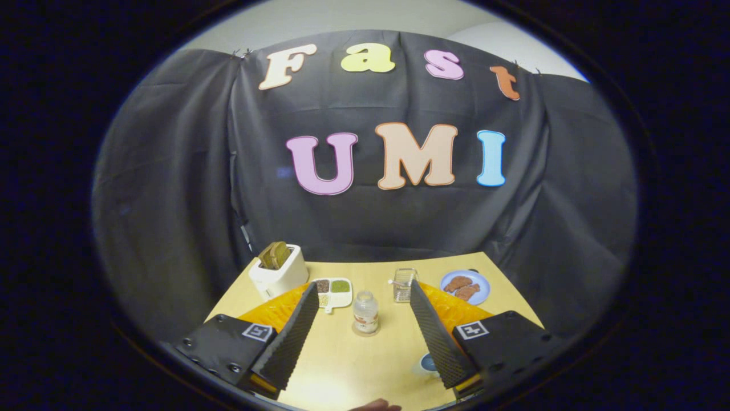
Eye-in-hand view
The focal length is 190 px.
What's the depth of the round coaster at (360, 333) in this frame?
42.1cm

Compute the depth difference, point (446, 127) minus point (367, 329).
27.2cm

depth from camera for point (404, 205)
81.2cm

Quick one: depth of point (518, 281)?
84.4cm

Distance, point (404, 205) to the round coaster at (360, 333)?
60.2cm

please estimate depth for point (409, 149)
71.4cm

Can you tell if point (251, 93) is more than 41cm away from the camera? (Y/N)
Y

